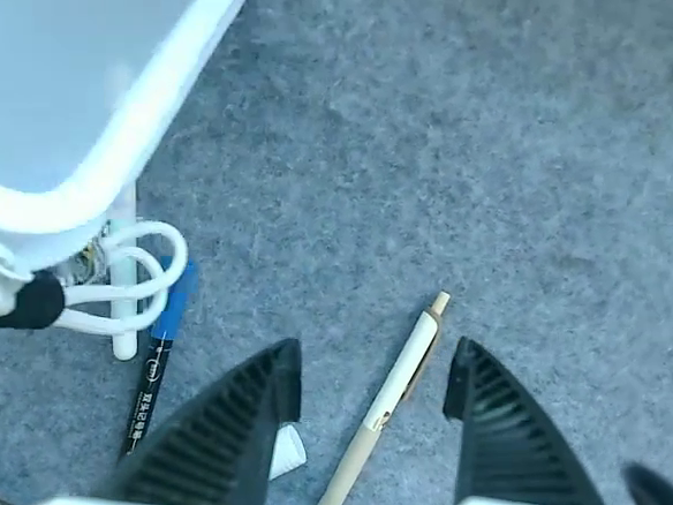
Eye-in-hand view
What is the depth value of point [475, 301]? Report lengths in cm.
26 cm
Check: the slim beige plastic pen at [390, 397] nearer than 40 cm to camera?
yes
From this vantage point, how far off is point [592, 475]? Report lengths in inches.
11 in
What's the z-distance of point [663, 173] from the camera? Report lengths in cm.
26 cm
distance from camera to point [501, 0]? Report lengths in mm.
260 mm
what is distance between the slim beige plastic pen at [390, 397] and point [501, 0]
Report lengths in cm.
20 cm
